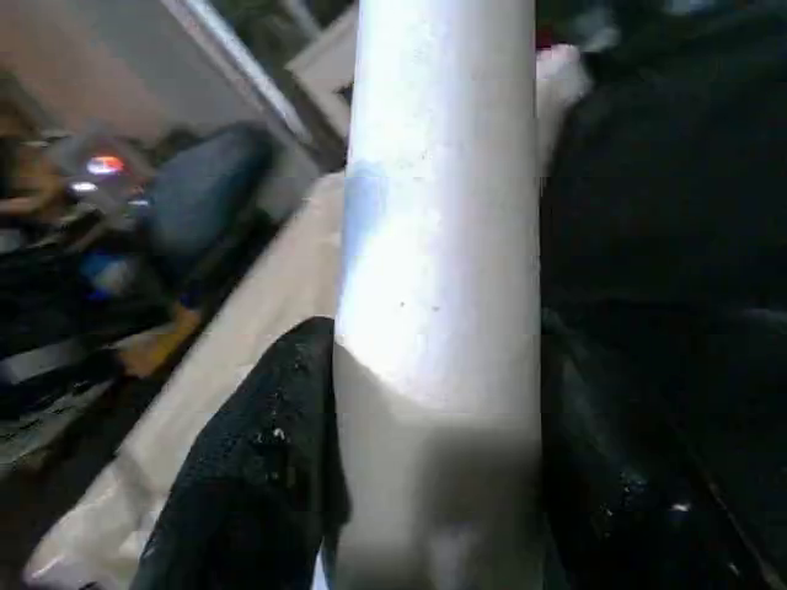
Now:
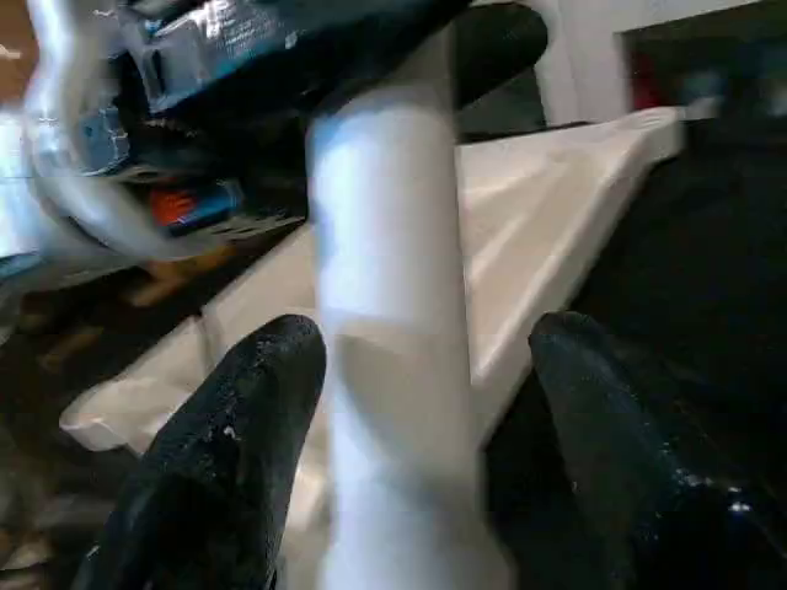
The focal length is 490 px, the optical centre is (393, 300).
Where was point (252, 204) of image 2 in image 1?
out of view
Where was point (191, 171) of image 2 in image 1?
out of view
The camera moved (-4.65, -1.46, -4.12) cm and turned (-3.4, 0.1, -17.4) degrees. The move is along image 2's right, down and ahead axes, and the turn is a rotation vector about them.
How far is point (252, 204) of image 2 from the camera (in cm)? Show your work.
Match in image 1: out of view, so can't triangulate
Depth by eye ~ 13.4 cm
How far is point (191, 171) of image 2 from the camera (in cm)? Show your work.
Match in image 1: out of view, so can't triangulate
Depth by eye ~ 12.7 cm
